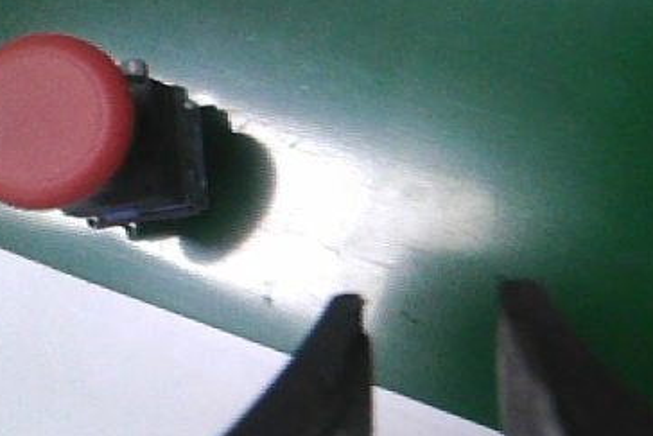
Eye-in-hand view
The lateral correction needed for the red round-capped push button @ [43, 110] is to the left.
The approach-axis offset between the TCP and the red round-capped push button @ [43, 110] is 7.3cm.
